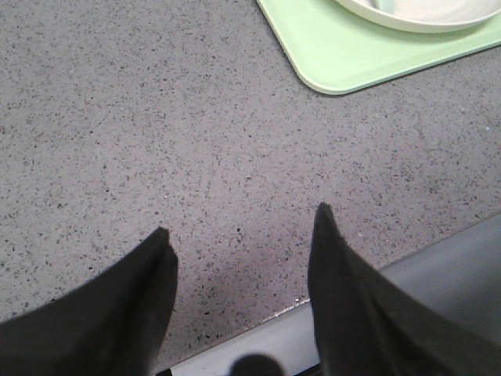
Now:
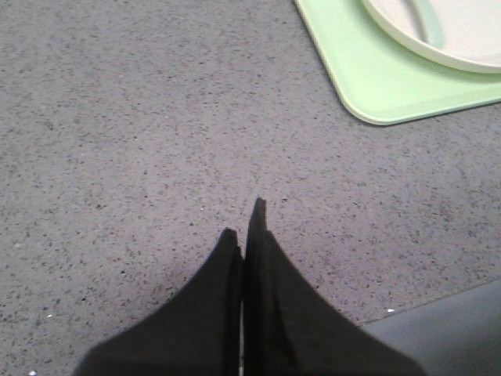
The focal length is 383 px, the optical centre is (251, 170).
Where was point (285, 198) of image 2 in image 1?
[249, 177]
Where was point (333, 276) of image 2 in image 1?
[301, 246]
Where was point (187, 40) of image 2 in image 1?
[137, 28]
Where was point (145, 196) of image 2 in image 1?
[107, 190]
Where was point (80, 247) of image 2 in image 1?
[44, 248]
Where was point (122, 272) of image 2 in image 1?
[90, 268]
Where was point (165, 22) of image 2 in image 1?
[112, 12]
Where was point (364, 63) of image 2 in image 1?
[317, 35]
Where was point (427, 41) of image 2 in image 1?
[377, 7]
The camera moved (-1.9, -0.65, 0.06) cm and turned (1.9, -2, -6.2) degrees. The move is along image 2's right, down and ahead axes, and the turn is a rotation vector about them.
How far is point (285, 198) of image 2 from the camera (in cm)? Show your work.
In image 1: (249, 177)
Lens distortion: small
With the camera's turn undone = (249, 177) rotated by (-1.9, 2, 6.2) degrees = (261, 190)
Parallax in x = 261 − 285 = -24 px
Pixels from centre = 261 − 251 = 10 px
Depth = (focal length × move right − pixels from centre × move ahead) / parallax = (383 × (-1.9) − 10 × 0.06) / (-24) = (-727.7 − 0.6) / (-24) = -728.3 / (-24) = 30.3 cm
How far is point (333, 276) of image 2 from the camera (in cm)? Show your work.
In image 1: (301, 246)
Lens distortion: small
With the camera's turn undone = (301, 246) rotated by (-1.9, 2, 6.2) degrees = (306, 265)
Parallax in x = 306 − 333 = -27 px
Pixels from centre = 306 − 251 = 55 px
Depth = (focal length × move right − pixels from centre × move ahead) / parallax = (383 × (-1.9) − 55 × 0.06) / (-27) = (-727.7 − 3.3) / (-27) = -731 / (-27) = 27.1 cm
